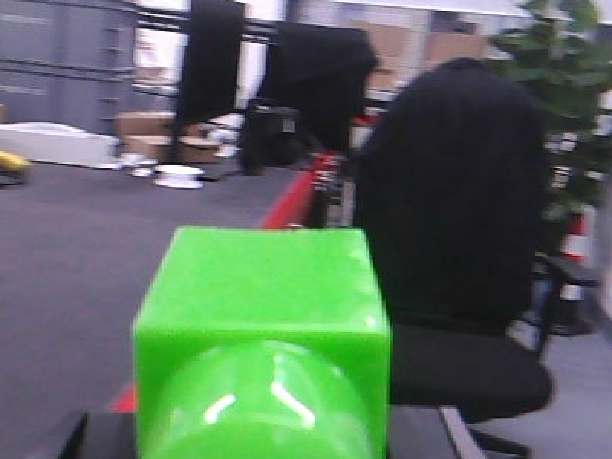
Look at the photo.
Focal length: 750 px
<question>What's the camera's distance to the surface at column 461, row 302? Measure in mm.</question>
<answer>About 2108 mm</answer>
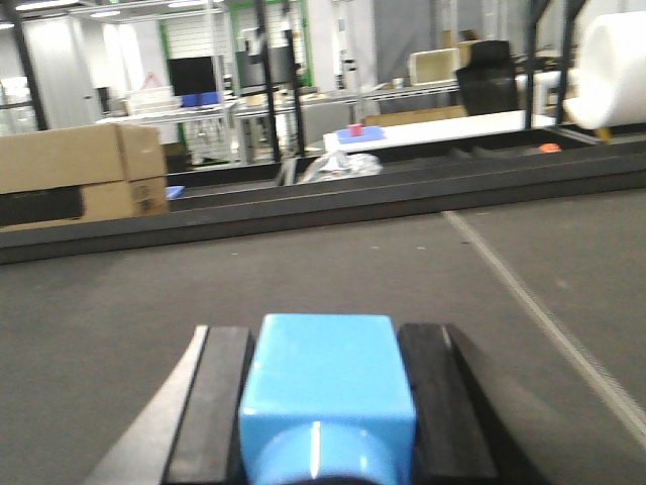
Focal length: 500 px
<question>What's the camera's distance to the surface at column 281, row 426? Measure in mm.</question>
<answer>About 79 mm</answer>
